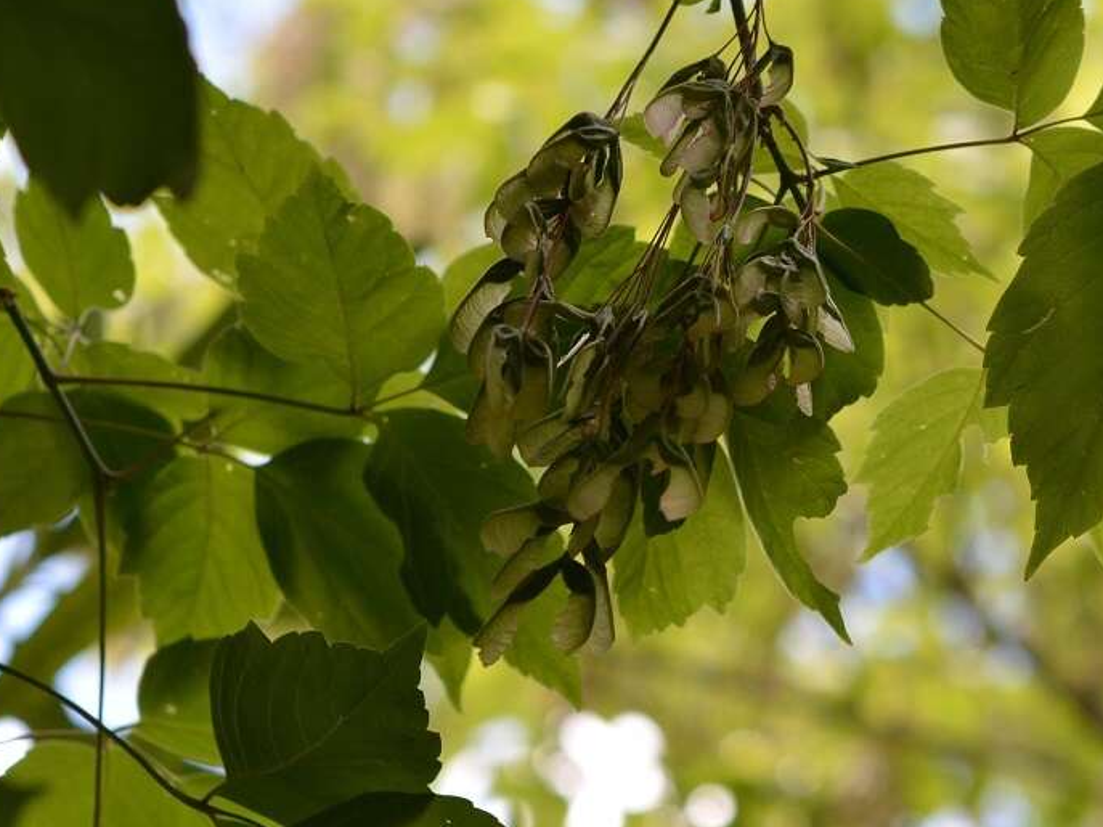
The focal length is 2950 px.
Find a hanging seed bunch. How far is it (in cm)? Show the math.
Location: (641, 338)
Edge pixels: (495, 659), (771, 47)
Size in pixels = sqrt((771 - 495)^2 + (659 - 47)^2) = 671 px
Physical size: about 11.6 cm
Distance = focal length * physical size / size in pixels = 2950 * 11.6 / 671 = 51.0 cm
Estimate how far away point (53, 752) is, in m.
0.593
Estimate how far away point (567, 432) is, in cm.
50.4
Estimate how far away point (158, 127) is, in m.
0.401
